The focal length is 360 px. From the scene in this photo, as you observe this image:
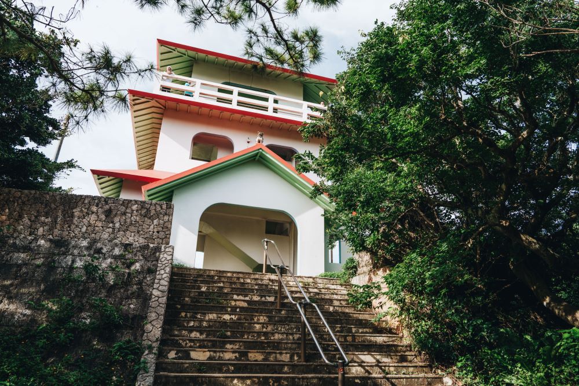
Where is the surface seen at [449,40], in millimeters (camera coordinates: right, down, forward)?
(2125, -2029, 4836)

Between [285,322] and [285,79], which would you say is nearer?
[285,322]

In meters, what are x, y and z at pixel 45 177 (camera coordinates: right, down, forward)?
(-6.00, -0.37, 8.92)

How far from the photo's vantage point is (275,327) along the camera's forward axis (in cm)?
613

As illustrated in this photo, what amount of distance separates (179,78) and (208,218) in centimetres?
551

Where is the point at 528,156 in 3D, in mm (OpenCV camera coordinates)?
(3634, -555, 5523)

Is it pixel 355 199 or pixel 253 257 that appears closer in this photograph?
pixel 355 199

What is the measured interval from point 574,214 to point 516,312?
1734mm

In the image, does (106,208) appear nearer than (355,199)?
No

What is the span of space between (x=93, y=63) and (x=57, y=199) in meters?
3.71

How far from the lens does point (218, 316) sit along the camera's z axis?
6.18 meters

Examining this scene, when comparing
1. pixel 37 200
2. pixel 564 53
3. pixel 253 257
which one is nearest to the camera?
pixel 564 53

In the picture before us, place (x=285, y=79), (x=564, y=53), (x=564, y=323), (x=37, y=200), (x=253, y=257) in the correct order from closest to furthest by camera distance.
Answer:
(x=564, y=53)
(x=564, y=323)
(x=37, y=200)
(x=253, y=257)
(x=285, y=79)

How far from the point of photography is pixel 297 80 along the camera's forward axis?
17.1 metres

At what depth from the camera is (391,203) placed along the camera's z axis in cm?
579

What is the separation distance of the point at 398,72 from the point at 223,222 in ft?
32.9

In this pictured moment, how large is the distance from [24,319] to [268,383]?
345cm

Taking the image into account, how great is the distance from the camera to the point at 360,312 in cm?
734

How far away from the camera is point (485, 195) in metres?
5.70

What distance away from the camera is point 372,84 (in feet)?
17.9

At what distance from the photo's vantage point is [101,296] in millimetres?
5555

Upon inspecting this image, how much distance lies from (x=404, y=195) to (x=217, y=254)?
9.62 metres

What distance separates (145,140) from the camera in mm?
16281
